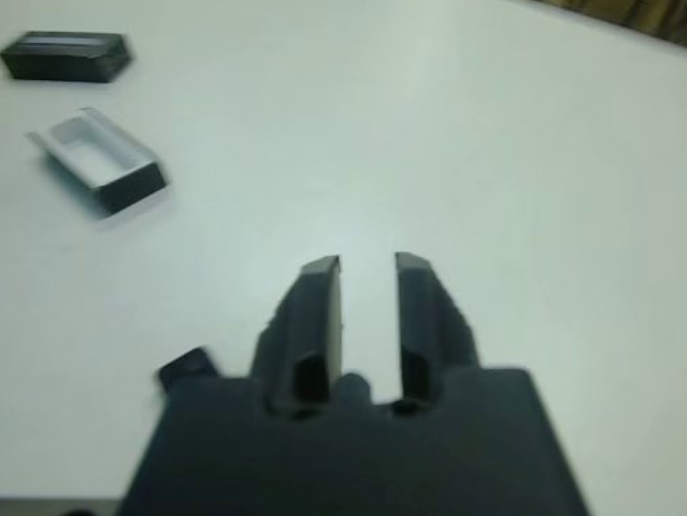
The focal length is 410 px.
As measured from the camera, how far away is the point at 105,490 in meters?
0.180

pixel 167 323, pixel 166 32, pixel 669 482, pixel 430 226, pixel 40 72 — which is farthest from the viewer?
pixel 166 32

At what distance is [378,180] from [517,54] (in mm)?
267

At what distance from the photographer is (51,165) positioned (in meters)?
0.333

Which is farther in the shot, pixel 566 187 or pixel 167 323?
pixel 566 187

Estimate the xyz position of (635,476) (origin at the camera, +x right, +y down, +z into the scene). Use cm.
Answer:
(13.3, 10.0, 17.4)

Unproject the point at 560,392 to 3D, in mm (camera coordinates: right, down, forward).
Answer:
(111, 69, 202)

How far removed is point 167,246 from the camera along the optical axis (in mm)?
275

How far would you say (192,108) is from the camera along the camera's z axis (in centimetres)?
38.7

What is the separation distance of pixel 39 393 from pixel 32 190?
17.4 cm

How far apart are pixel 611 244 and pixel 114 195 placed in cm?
33.7

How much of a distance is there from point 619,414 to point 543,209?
0.488 ft

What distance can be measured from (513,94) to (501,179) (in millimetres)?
133

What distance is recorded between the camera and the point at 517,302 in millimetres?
239

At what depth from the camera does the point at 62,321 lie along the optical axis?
0.238m

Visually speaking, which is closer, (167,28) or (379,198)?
(379,198)

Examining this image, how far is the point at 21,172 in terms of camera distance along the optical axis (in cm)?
32.9

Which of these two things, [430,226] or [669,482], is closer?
[669,482]

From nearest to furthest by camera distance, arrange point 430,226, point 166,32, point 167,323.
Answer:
1. point 167,323
2. point 430,226
3. point 166,32

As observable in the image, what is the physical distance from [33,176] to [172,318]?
0.188 m

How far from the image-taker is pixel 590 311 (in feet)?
0.764

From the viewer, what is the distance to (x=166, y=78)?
423 millimetres

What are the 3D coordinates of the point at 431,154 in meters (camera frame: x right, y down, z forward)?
(0.072, -0.084, 0.336)
